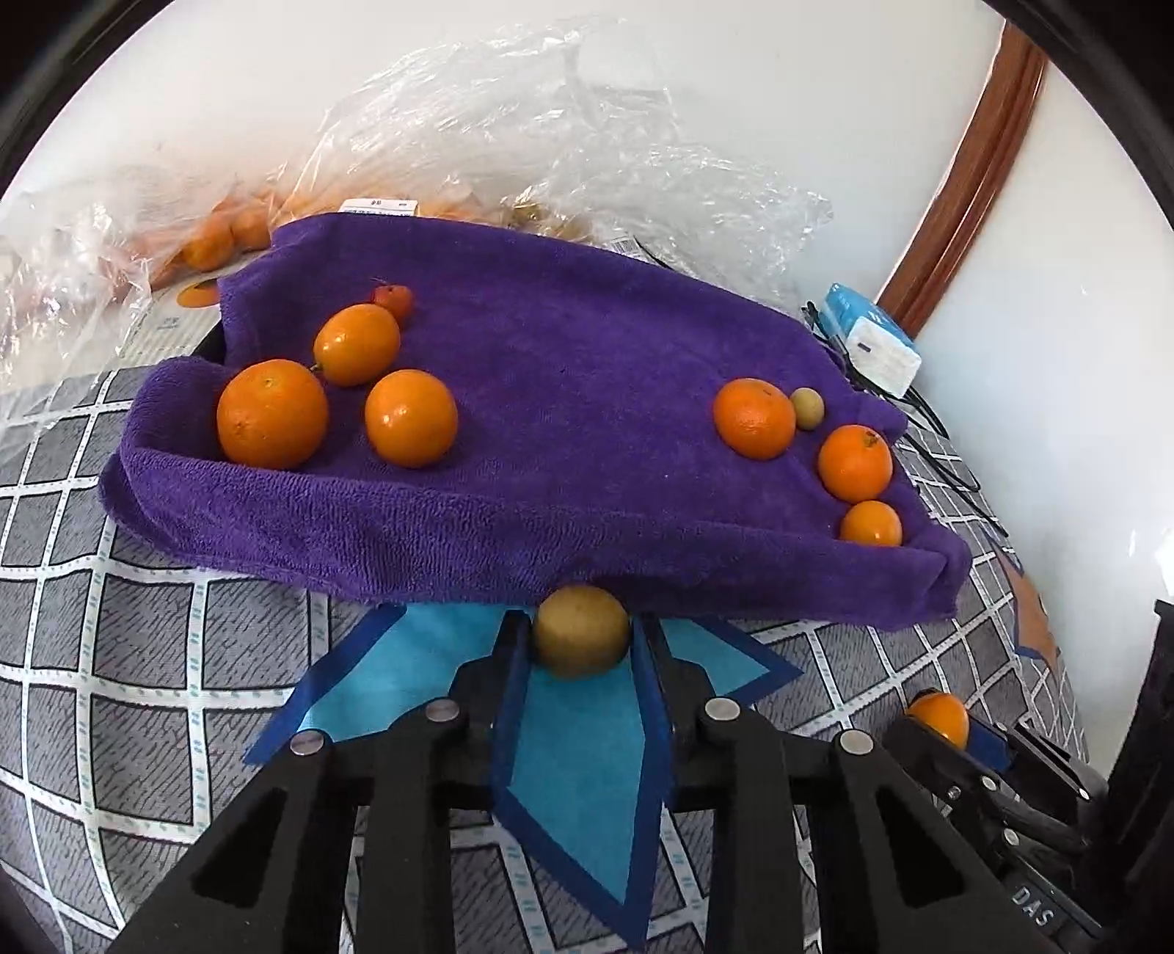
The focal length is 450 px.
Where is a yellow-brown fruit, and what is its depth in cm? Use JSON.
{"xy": [580, 630], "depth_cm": 11.1}
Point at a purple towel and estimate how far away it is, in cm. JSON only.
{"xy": [587, 410], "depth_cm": 19.1}
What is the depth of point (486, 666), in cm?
9.3
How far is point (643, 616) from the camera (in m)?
0.116
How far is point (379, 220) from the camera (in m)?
0.200
